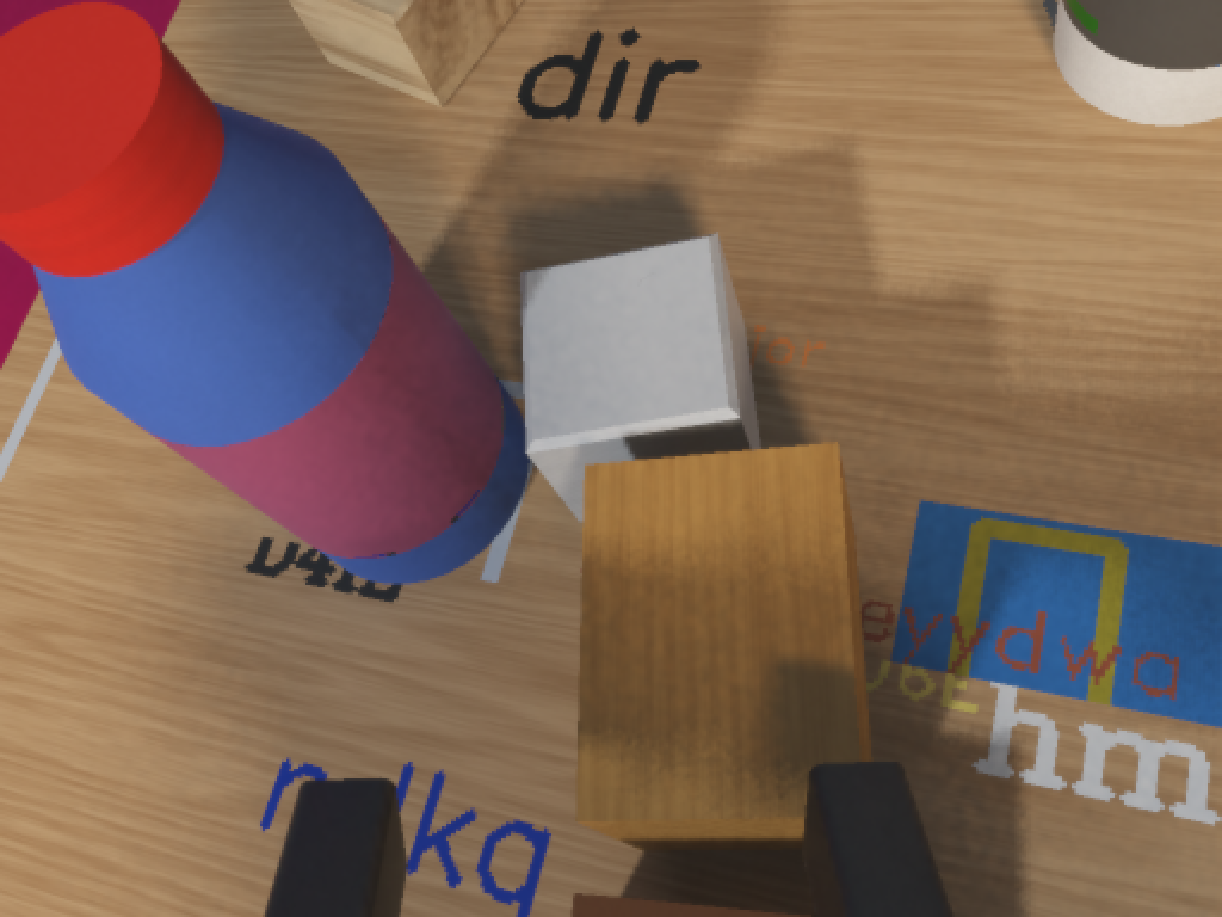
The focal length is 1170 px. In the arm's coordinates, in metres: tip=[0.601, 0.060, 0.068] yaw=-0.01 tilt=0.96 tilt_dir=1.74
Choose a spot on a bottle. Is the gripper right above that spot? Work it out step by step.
Bottle: pixel (247, 302)
Where the gripper would land if lowered vertically: (691, 860)
Error right in the picture ≈ -0.038 m
Error up in the picture ≈ 0.061 m
Picture right, in the arm's axes = (cos(yaw), sin(yaw)) = (cos(-0.01), sin(-0.01)) = (1.000, -0.010)
Picture up, in the arm's axes = (-sin(yaw), cos(yaw)) = (0.010, 1.000)
Move = error right · picture right + error up · picture up = -0.038 · (1.000, -0.010) + 0.061 · (0.010, 1.000) = (-0.037, 0.061) m
New position = tip + move = (0.601, 0.060) + (-0.037, 0.061) = (0.564, 0.121) m
Length of the move = √((-0.037)² + 0.061²) = 0.071 m
Lined up (within 0.02 m)? 0.071 ≥ 0.02, so no
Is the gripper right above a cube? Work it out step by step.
Cube: pixel (633, 361)
Where the gripper would land if lowered vertically: (691, 860)
Error right in the picture ≈ 0.001 m
Error up in the picture ≈ 0.072 m
Picture right, in the arm's axes = (cos(yaw), sin(yaw)) = (cos(-0.01), sin(-0.01)) = (1.000, -0.010)
Picture up, in the arm's axes = (-sin(yaw), cos(yaw)) = (0.010, 1.000)
Move = error right · picture right + error up · picture up = 0.001 · (1.000, -0.010) + 0.072 · (0.010, 1.000) = (0.002, 0.072) m
New position = tip + move = (0.601, 0.060) + (0.002, 0.072) = (0.603, 0.132) m
Length of the move = √(0.002² + 0.072²) = 0.072 m
Lined up (within 0.02 m)? 0.072 ≥ 0.02, so no
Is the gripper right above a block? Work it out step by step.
Block: pixel (717, 645)
Where the gripper would land if lowered vertically: (691, 860)
Error right in the picture ≈ 0.013 m
Error up in the picture ≈ 0.023 m
Picture right, in the arm's axes = (cos(yaw), sin(yaw)) = (cos(-0.01), sin(-0.01)) = (1.000, -0.010)
Picture up, in the arm's axes = (-sin(yaw), cos(yaw)) = (0.010, 1.000)
Move = error right · picture right + error up · picture up = 0.013 · (1.000, -0.010) + 0.023 · (0.010, 1.000) = (0.013, 0.023) m
New position = tip + move = (0.601, 0.060) + (0.013, 0.023) = (0.614, 0.083) m
Length of the move = √(0.013² + 0.023²) = 0.026 m
Lined up (within 0.02 m)? 0.026 ≥ 0.02, so no
